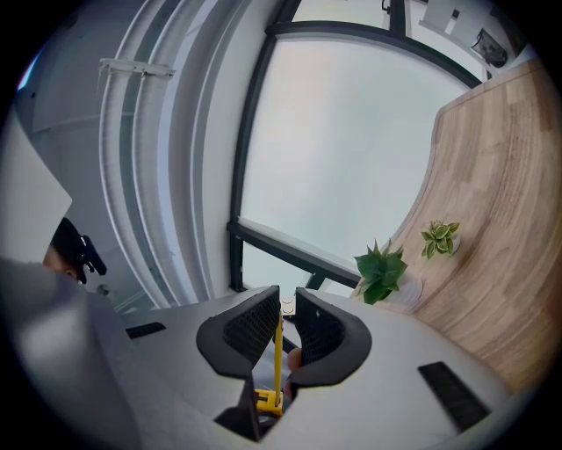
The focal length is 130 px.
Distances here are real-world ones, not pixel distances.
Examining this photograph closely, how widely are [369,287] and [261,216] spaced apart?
36.60 inches

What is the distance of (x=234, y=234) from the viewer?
1121mm

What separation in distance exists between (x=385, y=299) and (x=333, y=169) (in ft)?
2.363

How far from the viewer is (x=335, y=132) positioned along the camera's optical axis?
0.655m

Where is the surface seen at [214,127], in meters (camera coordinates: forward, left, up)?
(0.601, 0.426, 0.555)

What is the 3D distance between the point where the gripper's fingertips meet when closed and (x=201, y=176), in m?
0.855

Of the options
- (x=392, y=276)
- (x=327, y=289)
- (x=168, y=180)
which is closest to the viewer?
(x=392, y=276)

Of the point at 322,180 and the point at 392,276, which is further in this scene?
the point at 322,180

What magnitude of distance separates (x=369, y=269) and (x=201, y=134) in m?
0.985

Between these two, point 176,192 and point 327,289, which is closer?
point 176,192

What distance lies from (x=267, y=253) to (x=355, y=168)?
93.7 cm

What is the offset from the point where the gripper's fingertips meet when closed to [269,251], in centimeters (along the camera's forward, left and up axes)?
(94.2, 15.2, -16.6)

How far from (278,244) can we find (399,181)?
922 millimetres

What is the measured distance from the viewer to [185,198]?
2.723ft

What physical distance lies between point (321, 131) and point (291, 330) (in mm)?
1838

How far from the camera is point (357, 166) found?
2.255ft

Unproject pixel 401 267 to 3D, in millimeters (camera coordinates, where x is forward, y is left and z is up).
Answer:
(193, -206, -79)

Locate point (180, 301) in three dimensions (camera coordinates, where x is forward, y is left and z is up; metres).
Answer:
(1.038, 1.131, -0.797)

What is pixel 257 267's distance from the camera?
1.267m

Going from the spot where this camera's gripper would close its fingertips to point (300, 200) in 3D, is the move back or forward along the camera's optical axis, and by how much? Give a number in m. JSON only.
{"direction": "forward", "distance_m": 0.791}

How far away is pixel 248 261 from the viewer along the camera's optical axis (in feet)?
4.195

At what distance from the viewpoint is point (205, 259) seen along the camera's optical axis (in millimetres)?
1028

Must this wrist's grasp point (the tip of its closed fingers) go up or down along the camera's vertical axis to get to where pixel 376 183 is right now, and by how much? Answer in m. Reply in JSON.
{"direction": "up", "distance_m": 0.298}

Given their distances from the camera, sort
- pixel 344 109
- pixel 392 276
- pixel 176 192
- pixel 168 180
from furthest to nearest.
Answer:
pixel 176 192, pixel 168 180, pixel 344 109, pixel 392 276

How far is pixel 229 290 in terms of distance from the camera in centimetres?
148.4

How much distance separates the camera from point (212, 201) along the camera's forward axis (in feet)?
2.768

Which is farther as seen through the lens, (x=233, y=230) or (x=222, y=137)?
(x=233, y=230)
